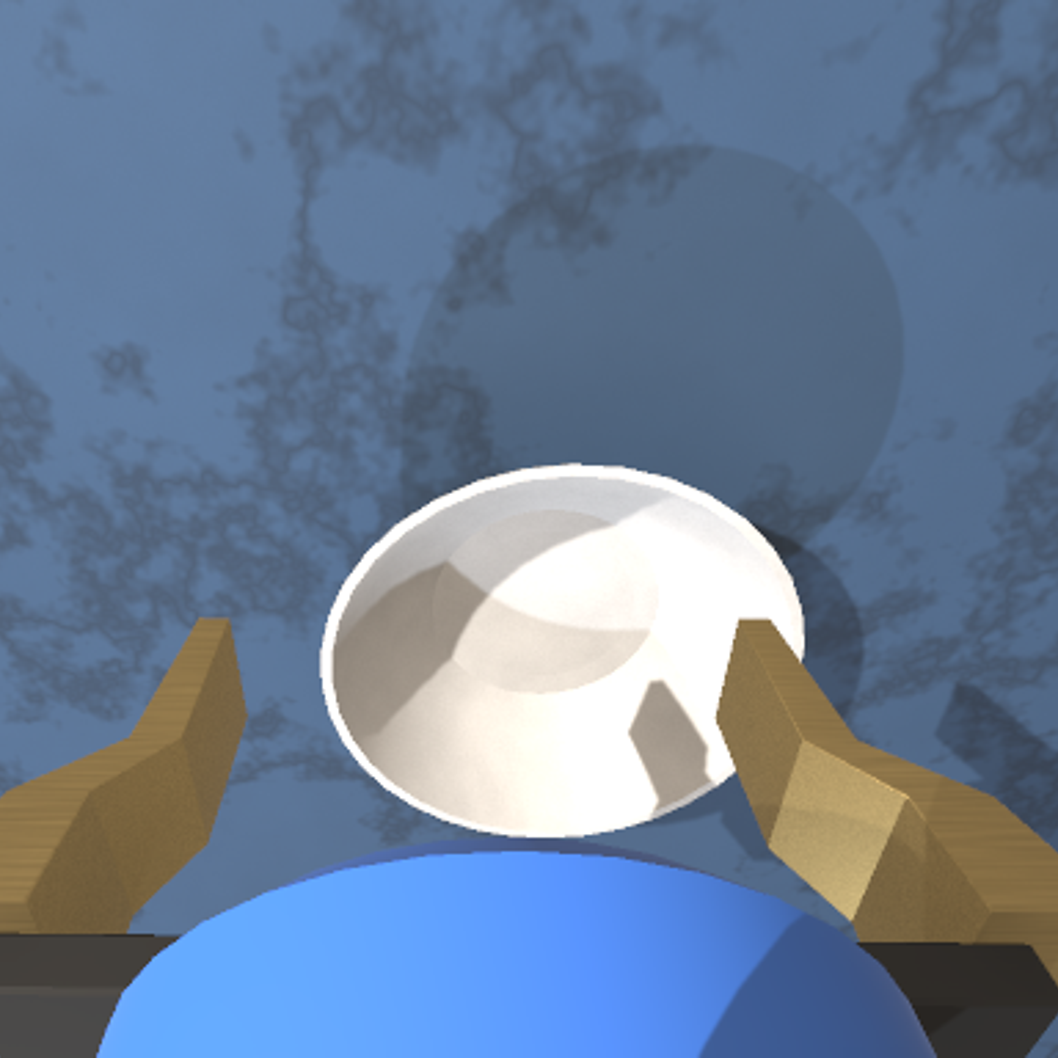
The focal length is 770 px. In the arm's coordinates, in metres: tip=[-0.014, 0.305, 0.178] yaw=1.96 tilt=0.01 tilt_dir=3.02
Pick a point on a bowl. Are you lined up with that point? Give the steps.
Bowl: at (549, 648)
Where the gripper would land: (464, 414)
Gap right in the image ≈ 0.028 m
Gap up in the image ≈ -0.081 m
Image right, in the arm's axes = (cos(yaw), sin(yaw)) = (cos(1.96), sin(1.96)) = (-0.379, 0.925)
Image up, in the arm's axes = (-sin(yaw), cos(yaw)) = (-0.925, -0.379)
Move = gap right × image right + gap up × image up = 0.028 × (-0.379, 0.925) + (-0.081) × (-0.925, -0.379) = (0.064, 0.057) m
Goal = tip + move = (-0.014, 0.305) + (0.064, 0.057) = (0.050, 0.362) m
Distance to move = √(0.064² + 0.057²) = 0.086 m
Lined up (within 0.02 m)? 0.086 ≥ 0.02, so no
